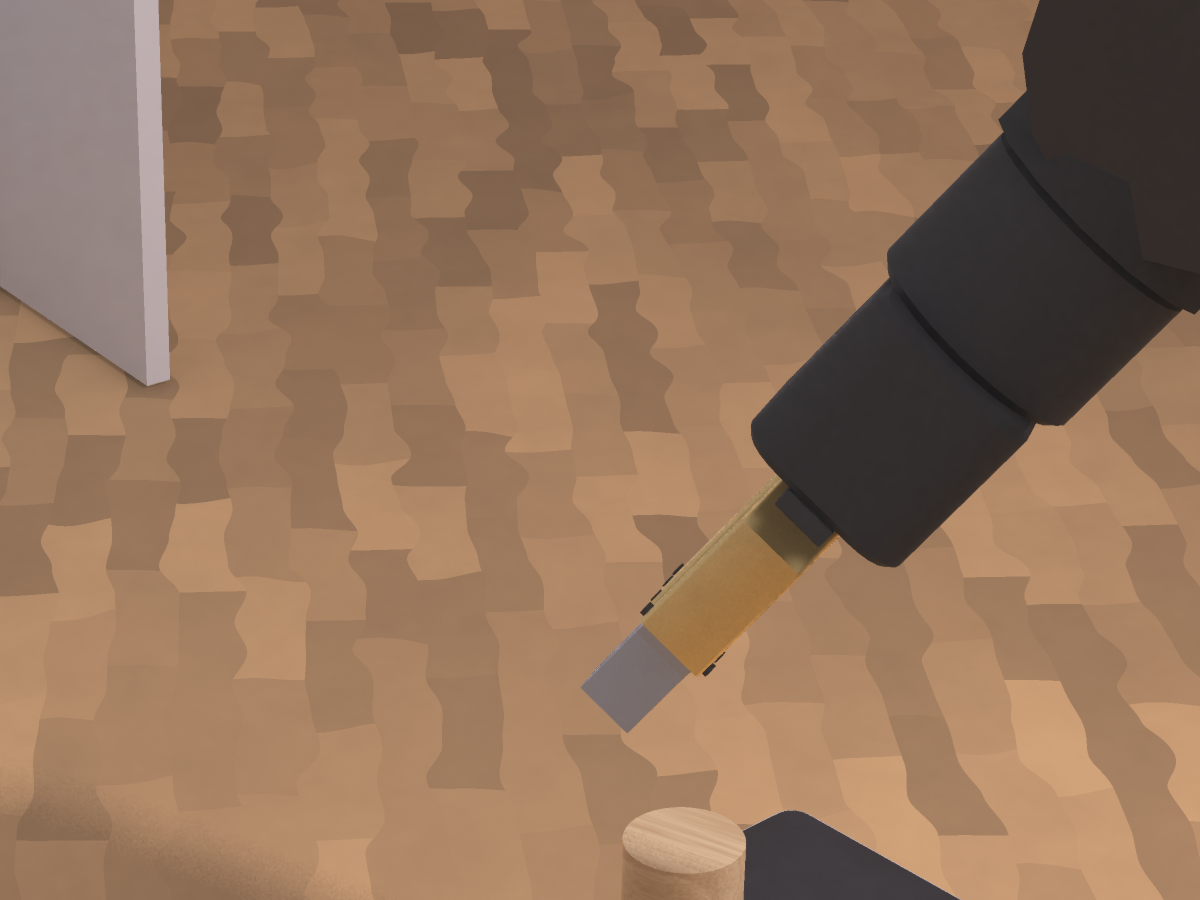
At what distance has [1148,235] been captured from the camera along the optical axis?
981mm

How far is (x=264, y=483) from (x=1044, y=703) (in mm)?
416

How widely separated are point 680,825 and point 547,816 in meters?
0.158

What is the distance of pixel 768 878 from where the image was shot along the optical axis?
145.8 cm

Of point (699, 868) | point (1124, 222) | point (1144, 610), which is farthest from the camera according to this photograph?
point (1144, 610)

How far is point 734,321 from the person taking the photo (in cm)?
197.4

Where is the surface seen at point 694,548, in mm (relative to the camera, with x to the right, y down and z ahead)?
(45, 47, 1732)

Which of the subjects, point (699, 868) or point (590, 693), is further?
point (699, 868)

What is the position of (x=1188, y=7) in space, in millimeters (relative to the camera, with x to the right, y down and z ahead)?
(155, -117, 949)

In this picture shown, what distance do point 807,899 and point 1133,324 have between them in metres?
0.496

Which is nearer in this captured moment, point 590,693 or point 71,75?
point 590,693

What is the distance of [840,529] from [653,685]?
0.090 metres

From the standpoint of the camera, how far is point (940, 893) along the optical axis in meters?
1.451

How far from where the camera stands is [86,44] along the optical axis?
183.3 cm

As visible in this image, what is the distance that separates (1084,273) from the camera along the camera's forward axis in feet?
3.250

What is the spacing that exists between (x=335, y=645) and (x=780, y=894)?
28.6 centimetres

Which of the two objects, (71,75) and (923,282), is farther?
(71,75)

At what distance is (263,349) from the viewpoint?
1926 mm

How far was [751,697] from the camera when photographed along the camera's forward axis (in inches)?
63.20

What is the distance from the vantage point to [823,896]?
1.447 metres

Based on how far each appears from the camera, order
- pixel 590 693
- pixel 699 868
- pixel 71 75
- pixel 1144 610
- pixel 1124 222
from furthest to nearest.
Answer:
pixel 71 75 → pixel 1144 610 → pixel 699 868 → pixel 590 693 → pixel 1124 222

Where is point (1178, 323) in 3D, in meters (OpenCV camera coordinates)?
(0.319, -0.070, 1.986)

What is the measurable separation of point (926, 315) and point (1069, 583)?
2.373 ft
